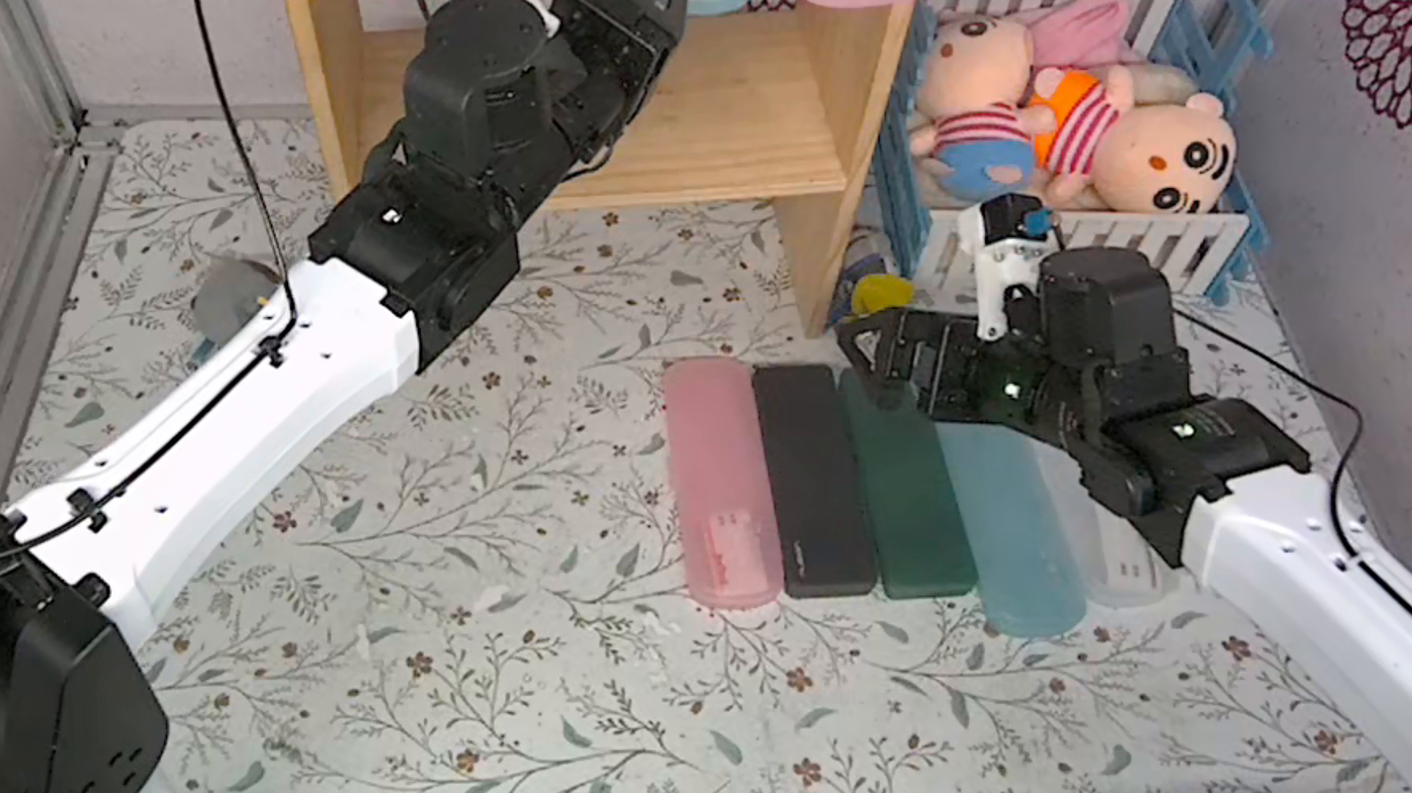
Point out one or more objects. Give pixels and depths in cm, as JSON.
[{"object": "dark grey pencil case", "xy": [824, 499], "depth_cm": 94.3}, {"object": "cartoon boy plush doll", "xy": [1094, 142], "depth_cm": 105.5}, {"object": "pink rabbit plush doll", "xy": [977, 137], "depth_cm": 105.9}]
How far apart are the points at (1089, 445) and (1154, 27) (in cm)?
71.7
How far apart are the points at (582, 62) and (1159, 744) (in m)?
0.649
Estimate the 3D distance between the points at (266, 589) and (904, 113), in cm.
69.1
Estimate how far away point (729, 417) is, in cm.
100.4
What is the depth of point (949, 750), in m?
0.837
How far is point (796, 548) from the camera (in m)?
0.906
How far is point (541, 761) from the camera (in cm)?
83.6
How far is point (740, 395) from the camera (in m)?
1.015
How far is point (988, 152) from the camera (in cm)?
106.1
